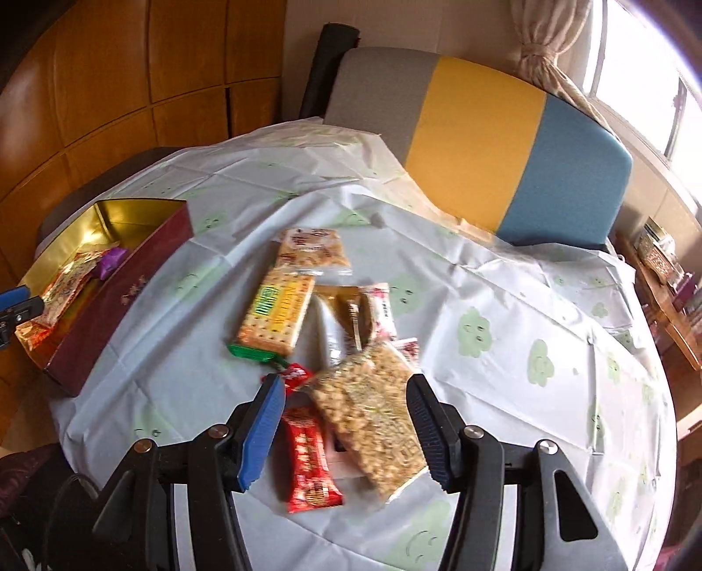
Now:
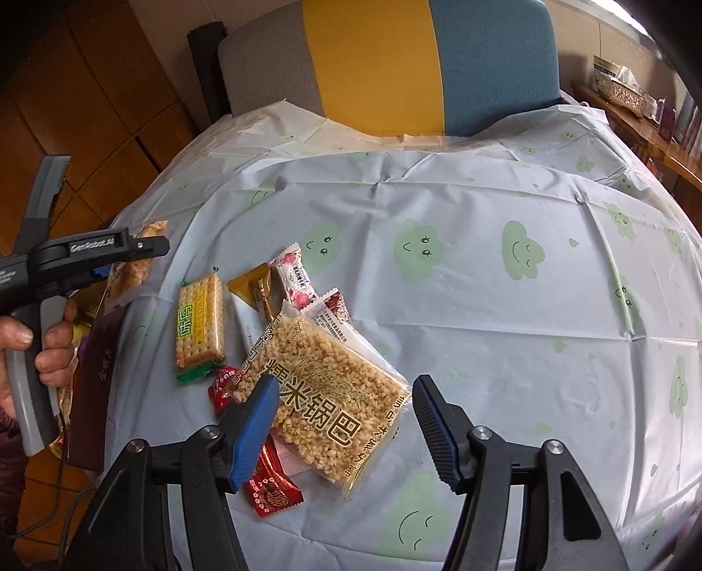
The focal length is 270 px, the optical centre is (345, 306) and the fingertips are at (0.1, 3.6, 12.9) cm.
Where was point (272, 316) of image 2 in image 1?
[357, 337]
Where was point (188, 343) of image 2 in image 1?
[261, 323]
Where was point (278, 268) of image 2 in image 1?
[369, 297]
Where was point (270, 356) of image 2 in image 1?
[362, 372]
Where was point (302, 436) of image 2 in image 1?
[369, 447]
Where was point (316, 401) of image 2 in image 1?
[393, 422]
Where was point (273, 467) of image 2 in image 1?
[325, 468]
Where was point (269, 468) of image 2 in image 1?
[322, 468]
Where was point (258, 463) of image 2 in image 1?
[312, 461]
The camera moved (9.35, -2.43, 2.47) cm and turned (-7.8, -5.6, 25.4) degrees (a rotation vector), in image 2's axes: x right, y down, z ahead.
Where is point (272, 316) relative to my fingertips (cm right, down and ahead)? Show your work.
Match in image 1: (357, 337)
Lens distortion: small
Corrected for the turn = (357, 337) rotated by (7.8, 5.6, -25.4) degrees = (387, 287)
Shift in x = 387 - 272 = 115 px
Pixels from centre = 387 - 345 = 42 px
Depth = (focal length · move right - pixels from centre · move ahead) / shift = (270 · 9.35 - 42 · 2.47) / 115 = (2524.5 - 103.74) / 115 = 2420.76 / 115 = 21.1 cm
Right of the camera = (x - centre x) · depth / focal length = (272 - 345) · 21.1 / 270 = -5.7 cm
Down from the camera = (y - centre y) · depth / focal length = (316 - 306) · 21.1 / 270 = 0.8 cm
From the fingertips = (right, down, depth) - fingertips = (-5.7, 0.8, 21.1) - (0.1, 3.6, 12.9) = (-5.8, -2.8, 8.2) cm
Would the fingertips close on that exact spot? no
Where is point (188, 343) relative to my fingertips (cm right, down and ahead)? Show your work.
Match in image 1: (261, 323)
Lens distortion: too large to triangulate
Depth by eye ≈ 20.6 cm
Right of the camera ≈ -13.7 cm
Down from the camera ≈ 3.2 cm
From the fingertips = (right, down, depth) - fingertips = (-13.7, 3.2, 20.6) - (0.1, 3.6, 12.9) = (-13.8, -0.4, 7.7) cm
Would the fingertips close on that exact spot? no
